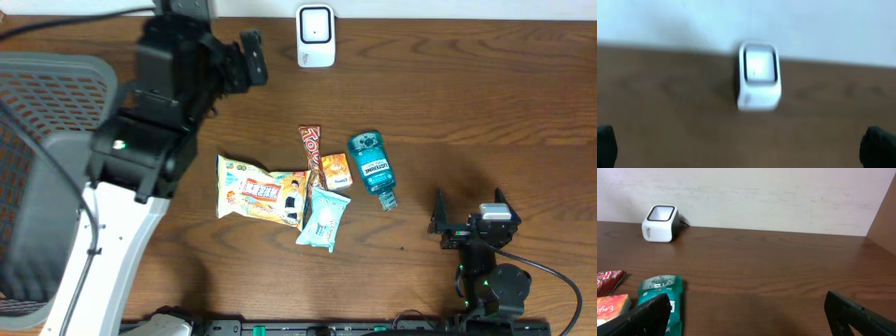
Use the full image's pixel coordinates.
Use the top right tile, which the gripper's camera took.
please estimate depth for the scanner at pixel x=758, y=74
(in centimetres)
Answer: 52.5
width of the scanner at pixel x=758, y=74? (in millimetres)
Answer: 86
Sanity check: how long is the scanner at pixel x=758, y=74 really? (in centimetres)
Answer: 14.4
